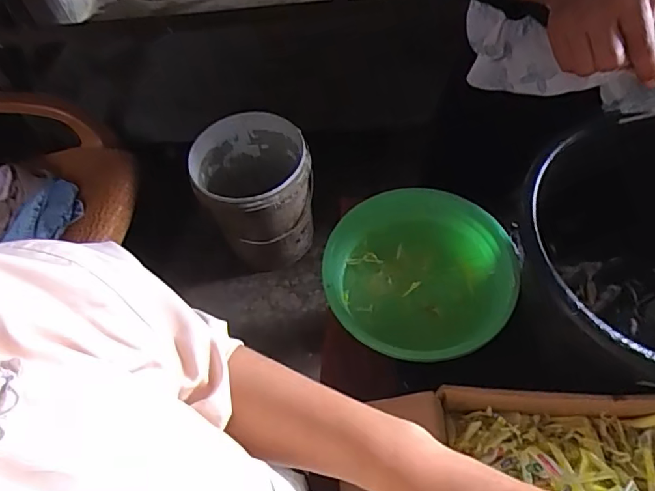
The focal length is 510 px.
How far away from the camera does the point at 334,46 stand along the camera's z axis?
4.219 feet

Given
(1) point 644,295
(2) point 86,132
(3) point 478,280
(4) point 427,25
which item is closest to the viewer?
(1) point 644,295

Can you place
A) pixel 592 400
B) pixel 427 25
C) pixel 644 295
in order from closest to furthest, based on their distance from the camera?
pixel 592 400 < pixel 644 295 < pixel 427 25

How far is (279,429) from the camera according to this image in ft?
1.036

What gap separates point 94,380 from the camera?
24.9 cm

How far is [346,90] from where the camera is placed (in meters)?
1.454

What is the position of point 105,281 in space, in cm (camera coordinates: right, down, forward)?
(-12.6, 2.0, 28.6)

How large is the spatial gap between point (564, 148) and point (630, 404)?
0.848 ft

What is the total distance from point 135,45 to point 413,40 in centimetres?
71.8

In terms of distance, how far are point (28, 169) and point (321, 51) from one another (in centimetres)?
88.0

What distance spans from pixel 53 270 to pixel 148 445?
0.336 ft

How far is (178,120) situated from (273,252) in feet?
1.920

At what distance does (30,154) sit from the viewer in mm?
1400

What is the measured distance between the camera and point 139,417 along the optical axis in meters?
0.264

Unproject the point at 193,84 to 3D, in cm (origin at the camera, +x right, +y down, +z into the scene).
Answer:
(-38.4, -45.9, 144.3)

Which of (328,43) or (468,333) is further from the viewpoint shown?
(328,43)

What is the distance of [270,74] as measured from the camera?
137.4cm

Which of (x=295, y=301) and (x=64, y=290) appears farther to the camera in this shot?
(x=295, y=301)

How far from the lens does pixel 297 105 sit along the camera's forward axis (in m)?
1.497

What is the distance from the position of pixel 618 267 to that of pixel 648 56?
0.277m

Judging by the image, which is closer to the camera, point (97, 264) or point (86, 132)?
point (97, 264)

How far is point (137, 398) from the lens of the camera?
0.270 meters

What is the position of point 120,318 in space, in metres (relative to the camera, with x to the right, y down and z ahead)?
(-0.117, 0.041, 0.286)
